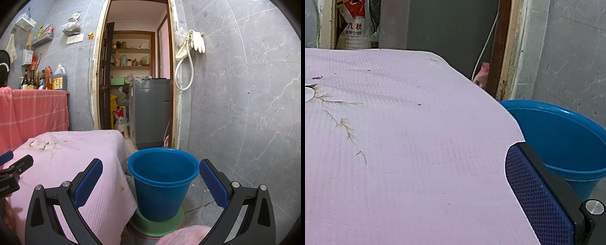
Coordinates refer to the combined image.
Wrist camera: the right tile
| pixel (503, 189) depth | 22.2 cm |
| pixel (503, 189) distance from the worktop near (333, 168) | 12.9 cm |
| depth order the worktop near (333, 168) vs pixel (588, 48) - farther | pixel (588, 48) |
